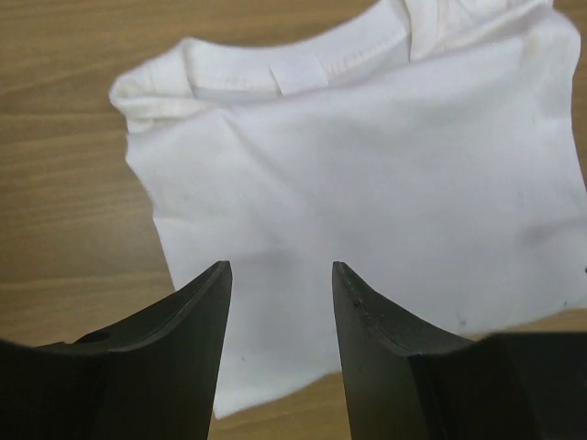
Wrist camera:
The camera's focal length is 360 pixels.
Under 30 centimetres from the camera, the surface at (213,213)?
yes
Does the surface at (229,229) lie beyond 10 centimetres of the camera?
yes
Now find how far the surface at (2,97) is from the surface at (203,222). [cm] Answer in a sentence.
It's about 14.9 centimetres.
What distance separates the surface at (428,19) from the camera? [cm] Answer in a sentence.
I'd estimate 22.7 centimetres.
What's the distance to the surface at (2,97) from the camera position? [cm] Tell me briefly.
Close to 21.6 centimetres.
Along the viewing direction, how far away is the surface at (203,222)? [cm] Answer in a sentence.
I'd estimate 19.9 centimetres.
